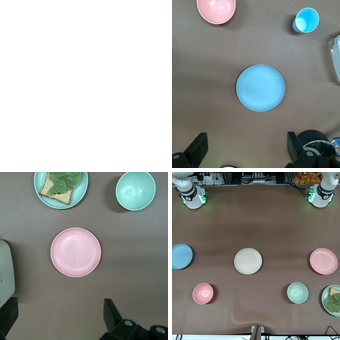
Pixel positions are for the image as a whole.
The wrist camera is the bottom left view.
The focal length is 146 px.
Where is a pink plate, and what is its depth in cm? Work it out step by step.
Position in the image: (75, 252)
Edges: (50, 252), (100, 252)
Size in the image = 100 - 50 = 50 px
Physical size ≈ 20.2 cm
Depth = focal length * physical size / size in the image = 146 * 20.2 / 50 = 59.0 cm
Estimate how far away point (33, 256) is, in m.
0.607
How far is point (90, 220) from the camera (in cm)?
57.3
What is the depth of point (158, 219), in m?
0.561
